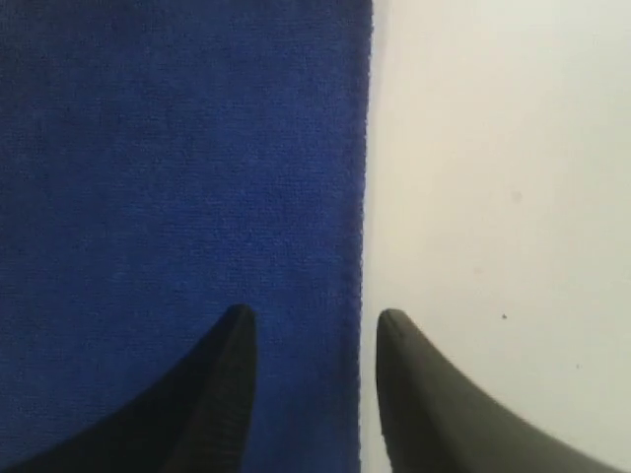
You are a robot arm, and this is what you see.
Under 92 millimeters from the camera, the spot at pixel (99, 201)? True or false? false
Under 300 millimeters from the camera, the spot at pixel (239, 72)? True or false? true
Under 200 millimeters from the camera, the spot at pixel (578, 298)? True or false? true
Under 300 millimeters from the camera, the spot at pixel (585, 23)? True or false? true
